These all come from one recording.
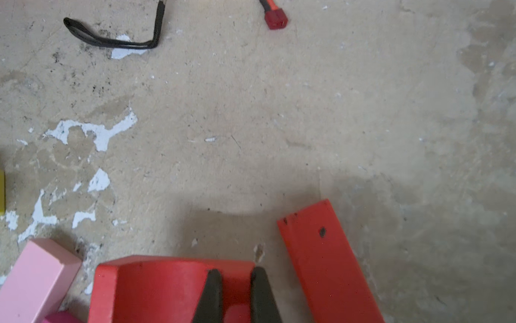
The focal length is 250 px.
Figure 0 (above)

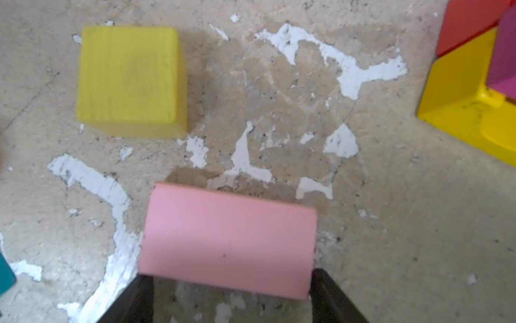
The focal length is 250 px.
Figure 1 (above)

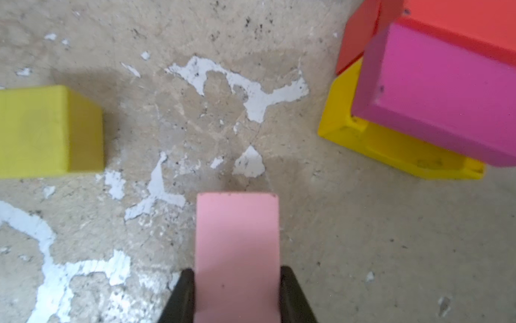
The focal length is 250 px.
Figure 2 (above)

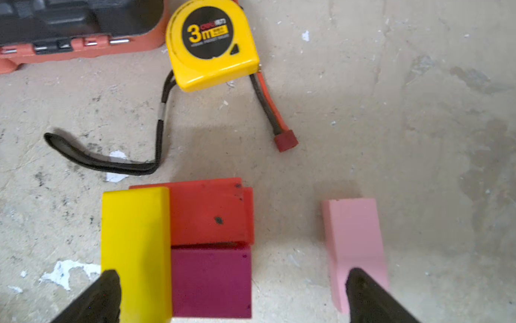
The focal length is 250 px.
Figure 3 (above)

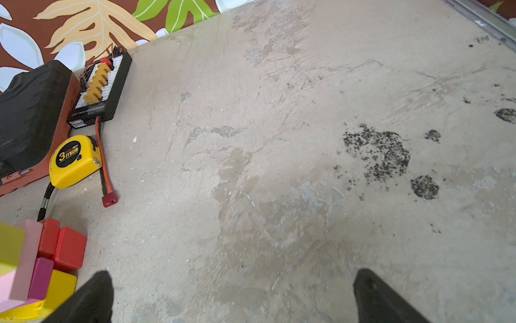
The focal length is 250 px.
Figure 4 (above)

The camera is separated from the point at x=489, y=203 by 20 centimetres.
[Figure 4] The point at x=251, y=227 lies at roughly 23 centimetres from the camera.
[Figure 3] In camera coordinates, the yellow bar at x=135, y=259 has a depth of 11 centimetres.
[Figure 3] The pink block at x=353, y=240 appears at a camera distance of 16 centimetres.
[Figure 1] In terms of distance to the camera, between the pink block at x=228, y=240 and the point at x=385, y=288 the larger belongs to the point at x=385, y=288.
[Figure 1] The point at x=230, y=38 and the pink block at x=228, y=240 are 8 centimetres apart.
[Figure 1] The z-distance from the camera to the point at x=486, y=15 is 10 centimetres.
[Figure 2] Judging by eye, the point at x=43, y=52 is 11 centimetres from the camera.
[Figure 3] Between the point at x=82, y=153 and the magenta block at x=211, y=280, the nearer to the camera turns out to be the magenta block at x=211, y=280.
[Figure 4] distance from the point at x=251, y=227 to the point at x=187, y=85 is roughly 22 centimetres
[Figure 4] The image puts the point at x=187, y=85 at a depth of 34 centimetres.
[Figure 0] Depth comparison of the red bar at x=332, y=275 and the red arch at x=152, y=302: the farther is the red bar.
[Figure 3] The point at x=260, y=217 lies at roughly 17 centimetres from the camera.
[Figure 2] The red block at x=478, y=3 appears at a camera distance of 9 centimetres.
